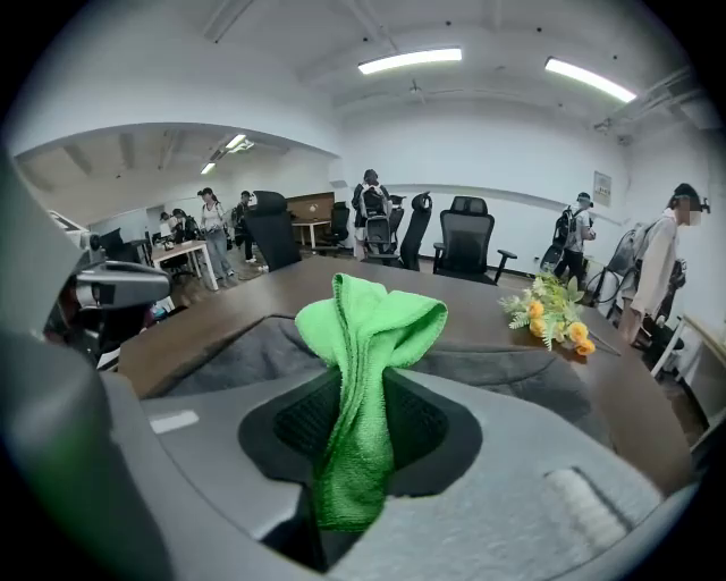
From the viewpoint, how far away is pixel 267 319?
235 millimetres

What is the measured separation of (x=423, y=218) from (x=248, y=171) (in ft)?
19.015

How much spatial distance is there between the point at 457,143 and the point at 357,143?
1.872 metres

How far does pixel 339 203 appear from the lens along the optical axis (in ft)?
11.097

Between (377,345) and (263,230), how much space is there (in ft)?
4.124

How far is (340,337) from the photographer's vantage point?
0.331 ft

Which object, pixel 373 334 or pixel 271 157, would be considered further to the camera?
pixel 271 157

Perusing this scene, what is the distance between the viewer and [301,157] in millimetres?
3420

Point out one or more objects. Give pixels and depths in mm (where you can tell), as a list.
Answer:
- backpack (533,369)
- cloth (361,376): 85 mm

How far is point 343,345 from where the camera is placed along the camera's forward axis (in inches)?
3.85

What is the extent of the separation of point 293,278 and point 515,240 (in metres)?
3.443

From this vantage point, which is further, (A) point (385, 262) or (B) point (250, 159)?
(B) point (250, 159)

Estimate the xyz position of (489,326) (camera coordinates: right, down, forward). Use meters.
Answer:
(0.260, 0.086, 0.302)

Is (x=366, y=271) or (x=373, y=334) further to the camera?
(x=366, y=271)

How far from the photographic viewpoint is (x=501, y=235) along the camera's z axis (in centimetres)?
242.9

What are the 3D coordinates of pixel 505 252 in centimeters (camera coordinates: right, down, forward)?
(109.4, -24.7, 108.9)

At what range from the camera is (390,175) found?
288.6cm

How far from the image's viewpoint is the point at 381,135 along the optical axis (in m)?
2.597
